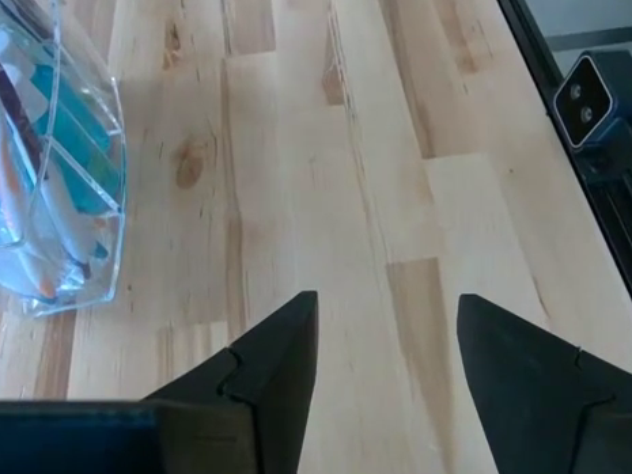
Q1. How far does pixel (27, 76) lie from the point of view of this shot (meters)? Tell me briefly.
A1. Looks like 0.236 m.

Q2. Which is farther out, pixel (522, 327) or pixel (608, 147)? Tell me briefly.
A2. Looks like pixel (608, 147).

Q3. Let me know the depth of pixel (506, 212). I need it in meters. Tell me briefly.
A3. Maybe 0.265 m.

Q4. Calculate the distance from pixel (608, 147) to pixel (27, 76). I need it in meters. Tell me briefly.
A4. 0.324 m

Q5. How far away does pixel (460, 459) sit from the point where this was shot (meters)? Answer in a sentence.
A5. Its depth is about 0.207 m.

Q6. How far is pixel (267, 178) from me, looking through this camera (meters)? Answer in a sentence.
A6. I'd say 0.291 m.

